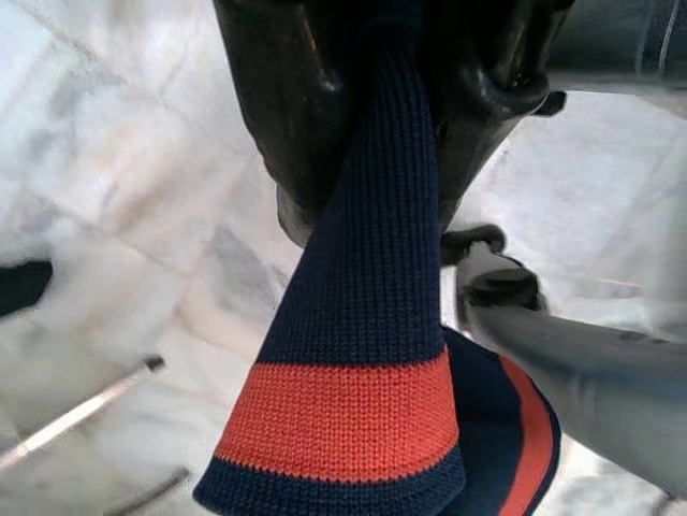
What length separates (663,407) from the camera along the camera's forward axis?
23.8 cm

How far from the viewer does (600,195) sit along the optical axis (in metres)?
0.749

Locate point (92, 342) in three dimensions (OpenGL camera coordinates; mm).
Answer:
(-517, -156, -881)

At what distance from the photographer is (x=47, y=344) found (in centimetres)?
88.7

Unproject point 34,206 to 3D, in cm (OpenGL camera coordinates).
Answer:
(-57.4, 11.2, -79.2)

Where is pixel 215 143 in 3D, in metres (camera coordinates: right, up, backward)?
(-0.225, 0.218, -0.754)

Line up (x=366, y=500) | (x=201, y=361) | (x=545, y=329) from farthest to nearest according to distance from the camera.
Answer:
(x=201, y=361), (x=545, y=329), (x=366, y=500)

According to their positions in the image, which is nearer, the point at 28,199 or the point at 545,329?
the point at 545,329

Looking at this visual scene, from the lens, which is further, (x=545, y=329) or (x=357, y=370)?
(x=545, y=329)

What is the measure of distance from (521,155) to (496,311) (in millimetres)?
433

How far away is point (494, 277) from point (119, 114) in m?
0.681

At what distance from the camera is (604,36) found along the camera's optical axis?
256 millimetres

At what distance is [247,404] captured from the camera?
0.205ft

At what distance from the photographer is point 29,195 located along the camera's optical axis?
2.578 ft

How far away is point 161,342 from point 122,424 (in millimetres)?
231

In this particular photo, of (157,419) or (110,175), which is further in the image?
(157,419)

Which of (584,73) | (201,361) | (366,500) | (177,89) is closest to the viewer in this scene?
(366,500)

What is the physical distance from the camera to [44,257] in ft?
2.705

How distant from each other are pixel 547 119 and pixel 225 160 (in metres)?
0.558

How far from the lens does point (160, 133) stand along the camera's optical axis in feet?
2.460

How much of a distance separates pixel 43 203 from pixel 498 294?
0.813 meters

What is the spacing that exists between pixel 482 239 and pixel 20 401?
102.1cm

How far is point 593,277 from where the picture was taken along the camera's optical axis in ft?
2.634
